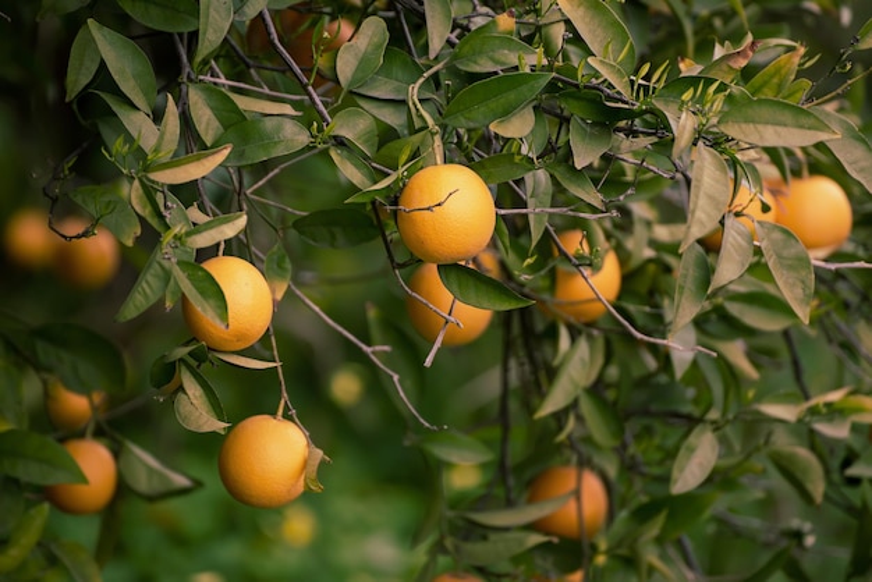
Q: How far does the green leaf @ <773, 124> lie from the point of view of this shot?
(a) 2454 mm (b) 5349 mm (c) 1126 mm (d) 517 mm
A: (c)
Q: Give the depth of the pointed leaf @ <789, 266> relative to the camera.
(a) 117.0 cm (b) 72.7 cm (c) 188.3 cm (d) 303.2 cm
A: (a)
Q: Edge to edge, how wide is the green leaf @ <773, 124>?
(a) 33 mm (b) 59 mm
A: (a)
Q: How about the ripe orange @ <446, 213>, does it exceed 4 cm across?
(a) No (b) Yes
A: (b)
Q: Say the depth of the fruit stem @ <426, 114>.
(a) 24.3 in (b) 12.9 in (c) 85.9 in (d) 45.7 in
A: (d)
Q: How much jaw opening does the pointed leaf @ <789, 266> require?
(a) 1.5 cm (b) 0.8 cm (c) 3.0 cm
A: (c)
